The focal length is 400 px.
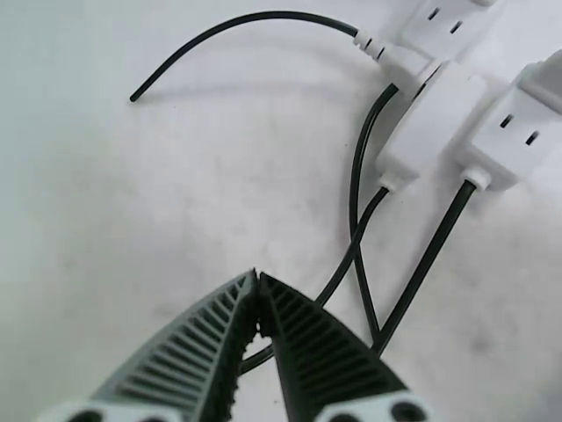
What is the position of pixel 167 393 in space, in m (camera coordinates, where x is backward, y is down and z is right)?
(-0.084, 0.039, -0.022)

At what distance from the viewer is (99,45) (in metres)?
0.190

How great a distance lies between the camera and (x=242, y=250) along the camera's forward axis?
0.544ft

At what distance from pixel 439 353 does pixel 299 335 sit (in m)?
0.076

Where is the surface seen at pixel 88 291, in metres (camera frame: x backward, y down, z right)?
(-0.172, 0.036, -0.079)

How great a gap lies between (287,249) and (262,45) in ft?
0.300

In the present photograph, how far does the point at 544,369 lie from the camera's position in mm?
145

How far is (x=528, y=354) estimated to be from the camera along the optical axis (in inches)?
5.75

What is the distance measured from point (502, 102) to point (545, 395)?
0.107 m

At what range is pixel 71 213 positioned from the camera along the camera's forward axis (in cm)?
17.8

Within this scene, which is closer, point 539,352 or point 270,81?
point 539,352

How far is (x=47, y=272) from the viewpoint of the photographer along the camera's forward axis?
0.575 feet

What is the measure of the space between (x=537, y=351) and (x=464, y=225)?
52mm

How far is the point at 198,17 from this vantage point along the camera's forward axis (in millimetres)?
186

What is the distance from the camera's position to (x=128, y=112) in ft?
0.600

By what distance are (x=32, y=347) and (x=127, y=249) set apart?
2.28 inches

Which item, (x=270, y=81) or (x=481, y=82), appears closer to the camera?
(x=481, y=82)

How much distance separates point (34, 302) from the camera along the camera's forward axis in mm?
174

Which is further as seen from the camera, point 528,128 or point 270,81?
point 270,81

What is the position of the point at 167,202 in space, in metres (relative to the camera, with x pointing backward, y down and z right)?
(-0.173, -0.002, -0.046)

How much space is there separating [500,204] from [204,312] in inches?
4.68
